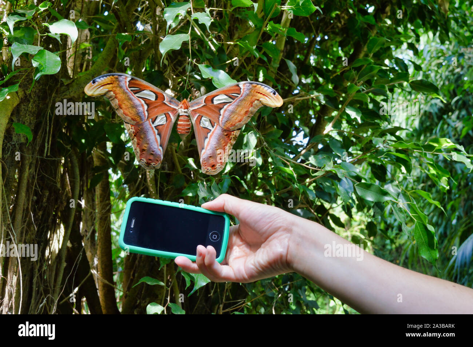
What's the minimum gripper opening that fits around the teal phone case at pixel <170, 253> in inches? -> 2.4 inches.
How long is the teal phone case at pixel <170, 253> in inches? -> 4.8 inches.
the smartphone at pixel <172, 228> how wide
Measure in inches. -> 2.5 inches.
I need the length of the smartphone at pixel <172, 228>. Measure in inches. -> 4.8 inches.
